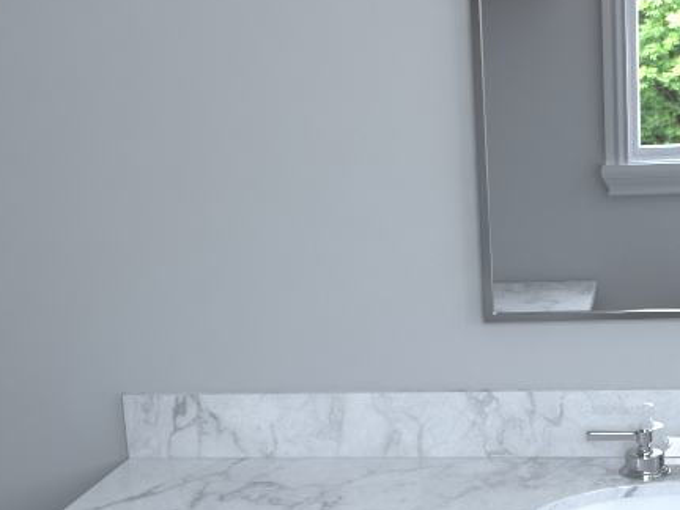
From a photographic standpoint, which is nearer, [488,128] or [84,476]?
[488,128]

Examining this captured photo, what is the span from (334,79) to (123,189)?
0.40 meters

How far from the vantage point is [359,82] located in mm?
2191

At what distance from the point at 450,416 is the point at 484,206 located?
0.34 metres

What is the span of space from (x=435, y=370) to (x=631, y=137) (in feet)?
1.59

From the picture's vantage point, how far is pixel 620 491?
2.03 metres

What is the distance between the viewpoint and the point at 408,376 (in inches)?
88.5

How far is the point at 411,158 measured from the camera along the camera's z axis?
7.19 ft

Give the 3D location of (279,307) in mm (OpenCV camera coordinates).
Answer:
(-98, 86, 2277)

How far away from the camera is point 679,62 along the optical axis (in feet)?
6.73

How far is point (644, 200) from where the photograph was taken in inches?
82.3

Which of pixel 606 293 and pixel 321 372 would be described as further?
pixel 321 372

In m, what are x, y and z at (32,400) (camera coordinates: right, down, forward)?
(-0.52, 0.25, 2.41)

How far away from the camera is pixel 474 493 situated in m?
2.04

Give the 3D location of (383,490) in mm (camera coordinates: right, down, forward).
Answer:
(65, 355, 2088)

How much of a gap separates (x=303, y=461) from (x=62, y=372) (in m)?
0.45

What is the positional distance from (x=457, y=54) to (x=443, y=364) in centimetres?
49

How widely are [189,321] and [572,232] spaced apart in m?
0.65

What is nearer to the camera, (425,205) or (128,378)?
(425,205)

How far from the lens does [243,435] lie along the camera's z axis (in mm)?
2305

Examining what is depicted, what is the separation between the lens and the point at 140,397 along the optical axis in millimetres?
2338
